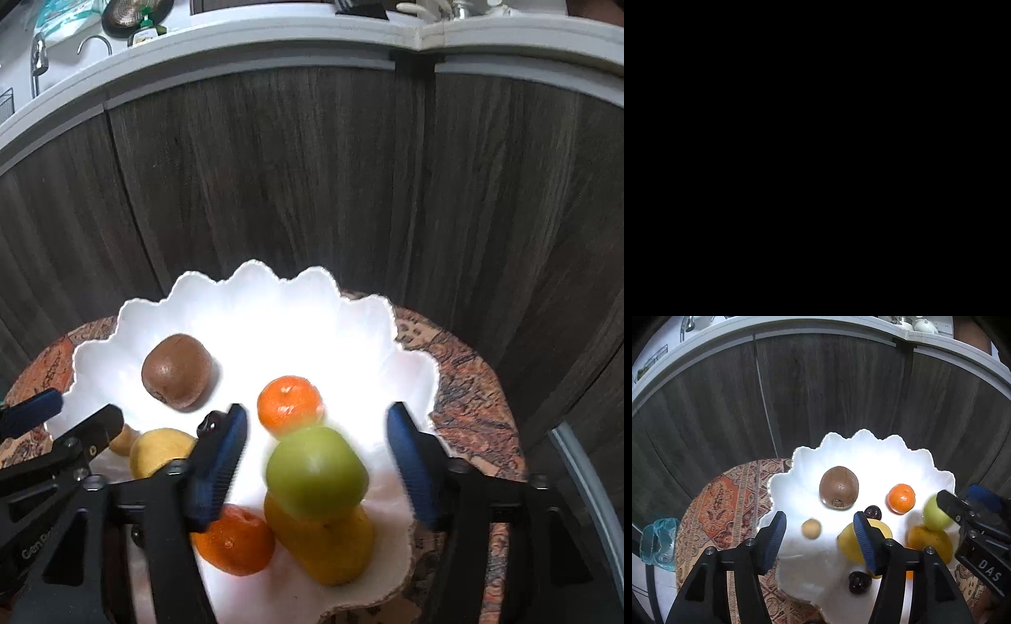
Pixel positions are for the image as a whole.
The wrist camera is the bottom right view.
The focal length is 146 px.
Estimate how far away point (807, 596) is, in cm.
9.7
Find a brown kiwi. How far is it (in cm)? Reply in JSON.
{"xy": [838, 489], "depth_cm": 18.3}
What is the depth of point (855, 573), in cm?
13.3
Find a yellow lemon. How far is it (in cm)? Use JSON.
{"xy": [848, 541], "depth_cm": 14.1}
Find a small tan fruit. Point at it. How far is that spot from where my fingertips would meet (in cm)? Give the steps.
Where the fingertips would meet: pixel (819, 514), depth ≈ 13.1 cm
Small tan fruit: pixel (811, 528), depth ≈ 17.6 cm
Forward = object depth - fingertip depth = 17.6 - 13.1 = 4.5 cm
Right of the fingertips ≈ -1.0 cm
Down from the fingertips ≈ 3.1 cm
Total distance = √(forward² + right² + down²) = √(4.5² + (-1.0)² + 3.1²) = 5.6 cm
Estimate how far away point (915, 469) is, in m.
0.215
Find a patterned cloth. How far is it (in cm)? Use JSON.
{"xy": [731, 494], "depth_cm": 23.8}
